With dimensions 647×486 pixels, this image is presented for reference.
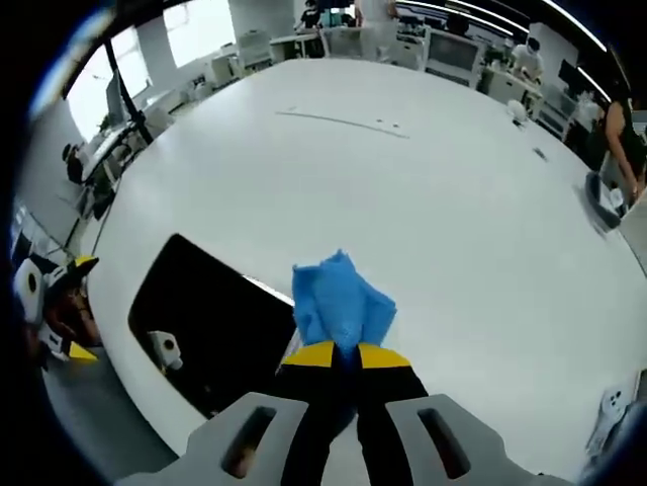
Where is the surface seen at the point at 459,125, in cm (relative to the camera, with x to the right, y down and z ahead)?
(28.2, -28.2, 37.1)

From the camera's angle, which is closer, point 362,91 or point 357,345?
point 357,345

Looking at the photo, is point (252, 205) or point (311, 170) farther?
point (311, 170)

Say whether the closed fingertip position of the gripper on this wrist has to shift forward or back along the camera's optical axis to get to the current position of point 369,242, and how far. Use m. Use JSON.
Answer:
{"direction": "forward", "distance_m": 0.103}

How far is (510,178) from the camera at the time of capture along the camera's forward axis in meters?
0.286

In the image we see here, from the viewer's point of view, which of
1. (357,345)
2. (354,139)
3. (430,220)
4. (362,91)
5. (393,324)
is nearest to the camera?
(357,345)

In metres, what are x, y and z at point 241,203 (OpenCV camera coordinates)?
(-0.131, -0.062, 0.268)

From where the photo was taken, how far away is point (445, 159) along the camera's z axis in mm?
302

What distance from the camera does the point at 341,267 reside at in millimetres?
134

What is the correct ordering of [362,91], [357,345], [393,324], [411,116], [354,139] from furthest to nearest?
[362,91]
[411,116]
[354,139]
[393,324]
[357,345]

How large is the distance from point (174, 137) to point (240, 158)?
36.4 centimetres

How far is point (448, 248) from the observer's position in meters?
0.223

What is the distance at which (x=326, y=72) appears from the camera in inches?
22.63

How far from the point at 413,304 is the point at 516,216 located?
23.6 cm

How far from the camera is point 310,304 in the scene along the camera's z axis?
0.133m

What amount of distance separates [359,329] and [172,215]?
0.334m

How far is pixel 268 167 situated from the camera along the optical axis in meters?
0.301

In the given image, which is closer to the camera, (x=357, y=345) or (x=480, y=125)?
(x=357, y=345)

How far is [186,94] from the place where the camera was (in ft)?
9.539

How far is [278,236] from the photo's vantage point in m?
0.239

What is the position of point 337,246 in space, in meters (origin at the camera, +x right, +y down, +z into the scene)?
(0.001, -0.002, 0.230)

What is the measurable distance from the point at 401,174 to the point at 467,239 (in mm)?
128

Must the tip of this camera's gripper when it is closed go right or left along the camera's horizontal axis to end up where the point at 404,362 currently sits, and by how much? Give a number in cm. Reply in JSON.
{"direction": "right", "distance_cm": 1.9}

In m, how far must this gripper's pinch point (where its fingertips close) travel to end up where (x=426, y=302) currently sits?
0.104

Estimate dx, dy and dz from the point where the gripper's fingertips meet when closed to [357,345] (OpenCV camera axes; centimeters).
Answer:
(0.0, -0.2, -2.0)

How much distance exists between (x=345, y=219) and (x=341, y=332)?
157 millimetres

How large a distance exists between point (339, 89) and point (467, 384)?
2.151 feet
